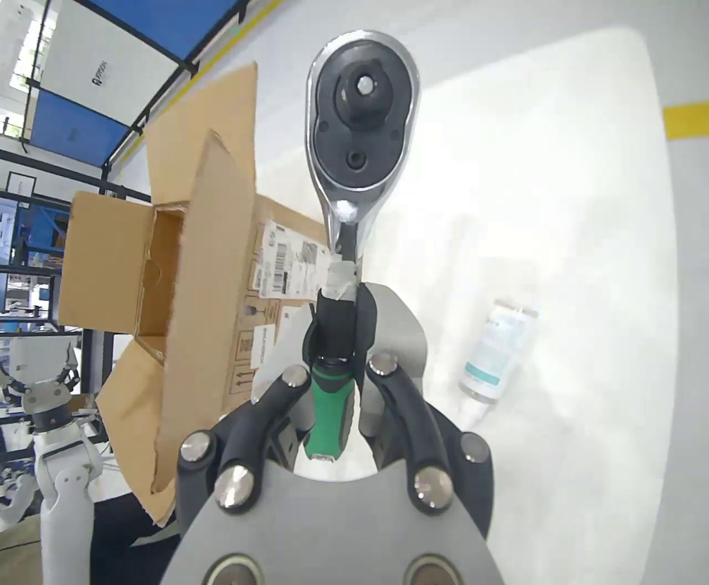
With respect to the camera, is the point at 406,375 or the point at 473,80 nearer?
the point at 406,375

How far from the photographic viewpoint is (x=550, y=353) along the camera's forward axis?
0.247 meters

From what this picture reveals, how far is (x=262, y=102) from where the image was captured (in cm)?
164.7

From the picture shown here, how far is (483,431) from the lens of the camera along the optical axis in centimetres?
27.5

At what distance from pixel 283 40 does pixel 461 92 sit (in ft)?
6.377

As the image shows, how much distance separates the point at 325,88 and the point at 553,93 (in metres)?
0.324

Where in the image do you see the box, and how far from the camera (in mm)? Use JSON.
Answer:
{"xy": [165, 287], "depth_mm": 461}

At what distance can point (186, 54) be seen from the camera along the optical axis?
6.972ft

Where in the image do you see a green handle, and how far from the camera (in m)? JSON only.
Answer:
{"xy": [328, 399], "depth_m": 0.115}

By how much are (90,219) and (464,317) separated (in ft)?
1.836

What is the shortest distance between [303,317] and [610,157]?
0.323 m

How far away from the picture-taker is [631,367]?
0.694 ft

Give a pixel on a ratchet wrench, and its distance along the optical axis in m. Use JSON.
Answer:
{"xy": [359, 110], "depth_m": 0.078}

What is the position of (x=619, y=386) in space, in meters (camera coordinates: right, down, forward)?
(0.238, 0.080, 0.216)

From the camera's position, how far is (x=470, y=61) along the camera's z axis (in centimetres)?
93.2

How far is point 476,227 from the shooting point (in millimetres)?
295

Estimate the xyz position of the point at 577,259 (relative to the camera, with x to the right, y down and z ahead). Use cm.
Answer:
(21.8, -3.2, 24.0)

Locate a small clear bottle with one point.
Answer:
(499, 355)

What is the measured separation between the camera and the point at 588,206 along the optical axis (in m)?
0.237

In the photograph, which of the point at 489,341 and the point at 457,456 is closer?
the point at 457,456

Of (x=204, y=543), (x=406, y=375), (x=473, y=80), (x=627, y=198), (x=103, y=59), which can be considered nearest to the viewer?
(x=204, y=543)
